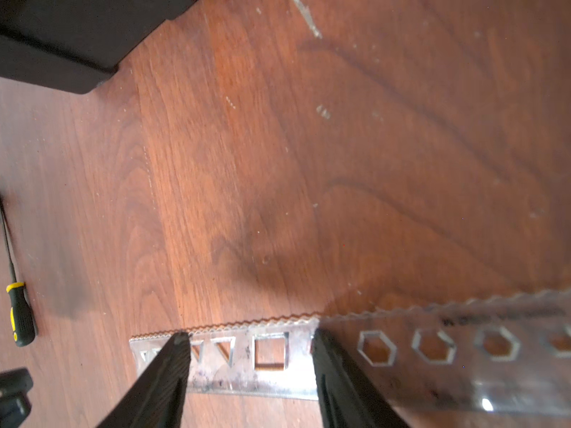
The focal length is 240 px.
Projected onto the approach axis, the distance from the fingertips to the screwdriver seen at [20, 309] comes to 11.1 centimeters.
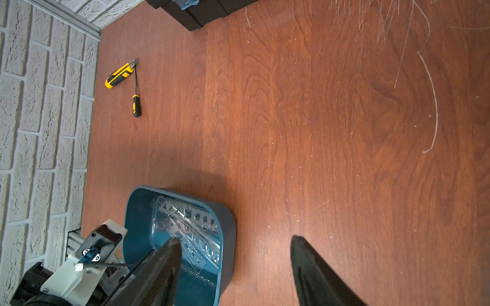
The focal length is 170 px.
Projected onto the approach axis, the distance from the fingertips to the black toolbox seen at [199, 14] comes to 36.2 centimeters.
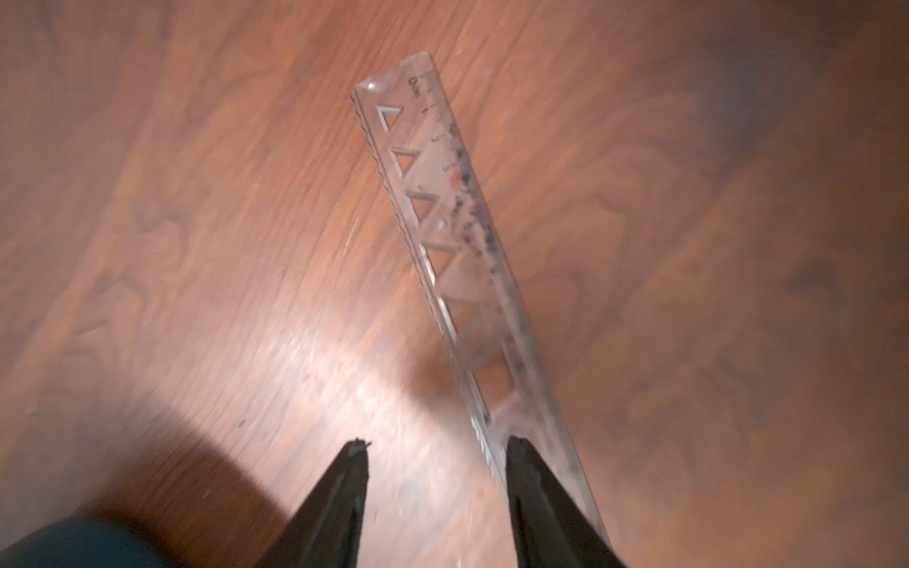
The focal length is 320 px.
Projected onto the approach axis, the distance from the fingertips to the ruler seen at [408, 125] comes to 5.5 centimeters.
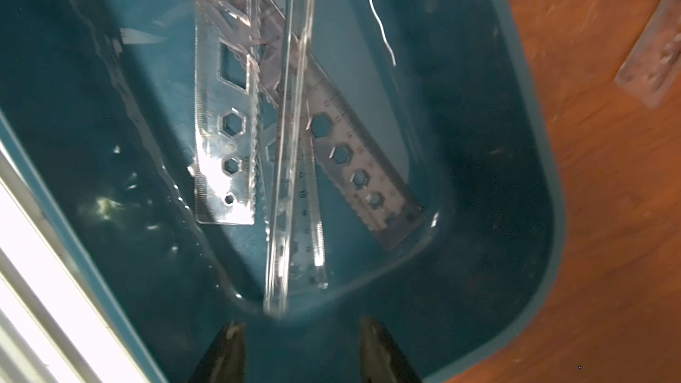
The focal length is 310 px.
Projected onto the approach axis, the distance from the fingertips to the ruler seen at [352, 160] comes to 9.2 centimeters.
